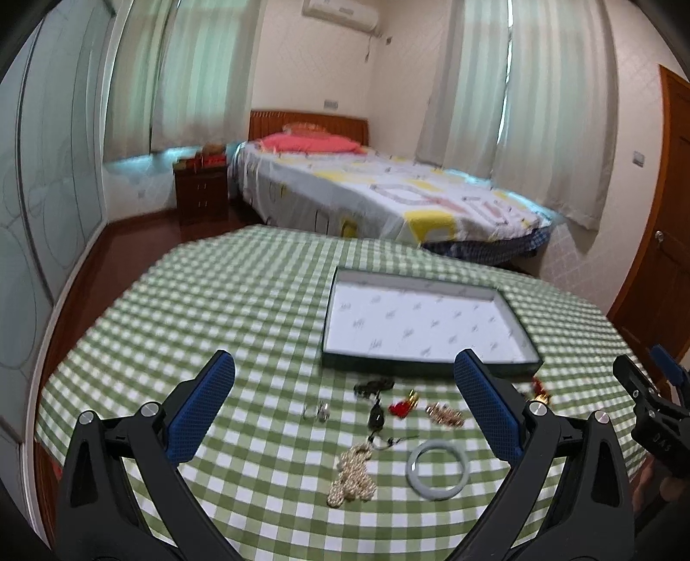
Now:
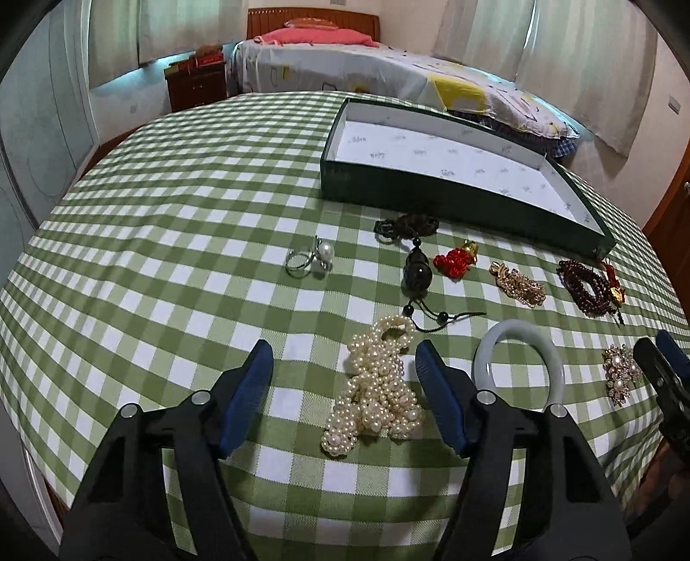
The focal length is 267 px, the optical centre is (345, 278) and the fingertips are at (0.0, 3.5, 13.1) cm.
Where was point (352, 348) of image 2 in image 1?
[340, 458]
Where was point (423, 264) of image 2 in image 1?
[379, 414]
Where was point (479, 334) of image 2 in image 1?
[411, 449]
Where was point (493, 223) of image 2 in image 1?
[435, 373]
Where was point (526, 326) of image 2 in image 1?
[444, 442]
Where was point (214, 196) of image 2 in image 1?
[249, 361]
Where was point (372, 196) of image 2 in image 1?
[352, 364]
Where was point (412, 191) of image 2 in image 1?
[377, 365]
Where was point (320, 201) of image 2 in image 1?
[320, 368]
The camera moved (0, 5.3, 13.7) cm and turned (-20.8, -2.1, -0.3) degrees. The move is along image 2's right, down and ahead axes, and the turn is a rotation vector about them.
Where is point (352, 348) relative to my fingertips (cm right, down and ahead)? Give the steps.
Match in image 1: (340, 458)
Lens distortion: too large to triangulate
Depth by eye ≈ 12.2 cm
Right of the camera = (x − centre x) × depth / focal length = (352 − 345) × 12.2 / 267 = 0.3 cm
Down from the camera = (y − centre y) × depth / focal length = (348 − 278) × 12.2 / 267 = 3.2 cm
Offset = (right, down, depth) − fingertips = (0.3, 3.2, 12.2) − (0.0, 3.5, 13.1) = (0.3, -0.3, -0.9) cm
Between the fingers? yes
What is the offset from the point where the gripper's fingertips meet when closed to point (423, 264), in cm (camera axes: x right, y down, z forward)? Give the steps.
Match in image 1: (379, 414)
Lens distortion: too large to triangulate
Depth by eye ≈ 15.0 cm
Right of the camera = (x − centre x) × depth / focal length = (423 − 345) × 15.0 / 267 = 4.4 cm
Down from the camera = (y − centre y) × depth / focal length = (264 − 278) × 15.0 / 267 = -0.8 cm
Offset = (right, down, depth) − fingertips = (4.4, -0.8, 15.0) − (0.0, 3.5, 13.1) = (4.4, -4.3, 1.9) cm
Between the fingers? no
